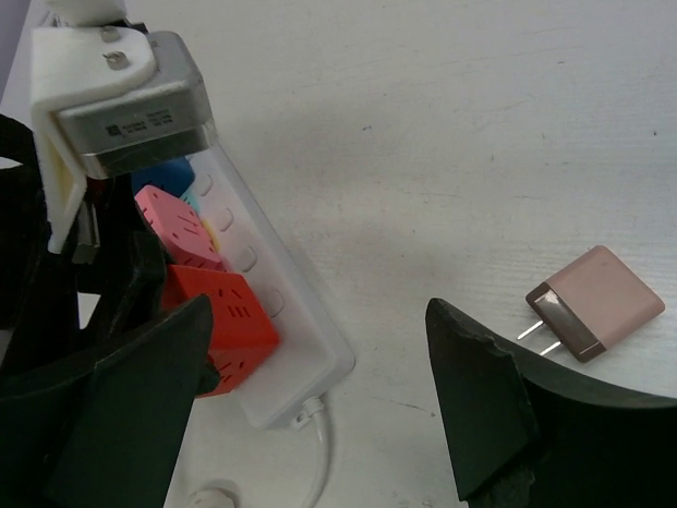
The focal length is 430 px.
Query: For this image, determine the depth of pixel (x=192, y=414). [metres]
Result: 0.338 metres
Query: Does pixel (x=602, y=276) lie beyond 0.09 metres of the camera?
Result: yes
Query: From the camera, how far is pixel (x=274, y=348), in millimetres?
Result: 266 millimetres
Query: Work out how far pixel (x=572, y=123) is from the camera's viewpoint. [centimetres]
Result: 24.4 centimetres
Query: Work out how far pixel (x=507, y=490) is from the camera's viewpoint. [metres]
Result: 0.079 metres
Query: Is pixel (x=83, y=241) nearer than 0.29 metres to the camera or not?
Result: yes
